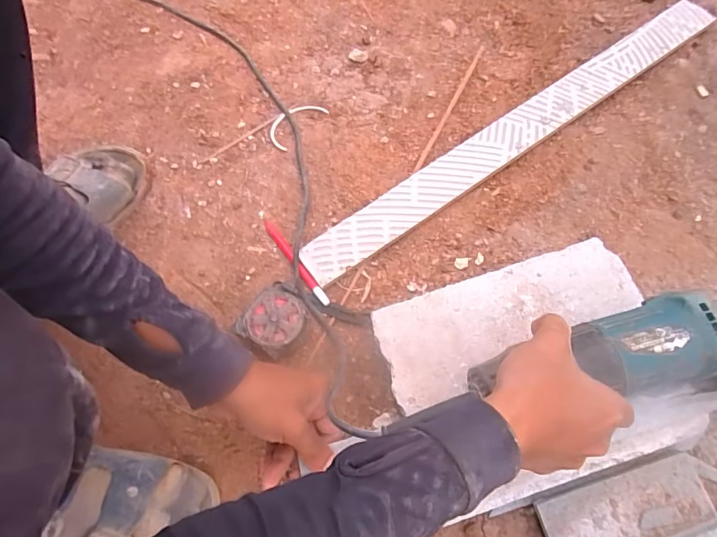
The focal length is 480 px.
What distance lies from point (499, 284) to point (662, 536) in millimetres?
258

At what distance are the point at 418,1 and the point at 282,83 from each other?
0.28 metres

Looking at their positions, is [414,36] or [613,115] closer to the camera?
[613,115]

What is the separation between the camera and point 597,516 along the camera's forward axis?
1.369 ft

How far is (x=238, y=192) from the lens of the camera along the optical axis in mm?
624

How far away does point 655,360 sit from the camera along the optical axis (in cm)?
33.4

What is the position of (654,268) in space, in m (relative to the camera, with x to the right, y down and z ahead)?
(0.337, 0.000, 0.525)

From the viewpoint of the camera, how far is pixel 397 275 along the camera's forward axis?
1.811 ft

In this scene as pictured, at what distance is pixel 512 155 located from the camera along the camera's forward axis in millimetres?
602

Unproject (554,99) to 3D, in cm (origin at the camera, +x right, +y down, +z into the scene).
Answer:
(26.5, -22.9, 62.9)

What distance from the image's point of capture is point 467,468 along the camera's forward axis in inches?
9.95

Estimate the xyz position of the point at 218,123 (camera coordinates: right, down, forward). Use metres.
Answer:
(-0.195, -0.205, 0.685)

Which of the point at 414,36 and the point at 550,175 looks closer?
the point at 550,175

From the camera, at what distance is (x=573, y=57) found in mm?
693

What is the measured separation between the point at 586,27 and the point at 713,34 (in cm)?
18.1

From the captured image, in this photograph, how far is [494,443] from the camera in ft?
0.85

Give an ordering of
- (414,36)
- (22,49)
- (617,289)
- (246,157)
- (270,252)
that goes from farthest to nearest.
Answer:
(414,36) → (246,157) → (270,252) → (617,289) → (22,49)

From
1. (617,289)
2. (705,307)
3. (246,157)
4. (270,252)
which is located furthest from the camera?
(246,157)

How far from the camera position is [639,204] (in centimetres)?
56.9

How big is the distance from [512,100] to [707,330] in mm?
437

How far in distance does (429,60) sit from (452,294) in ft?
1.39

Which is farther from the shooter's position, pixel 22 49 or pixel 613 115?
pixel 613 115

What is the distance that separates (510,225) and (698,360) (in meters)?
0.27
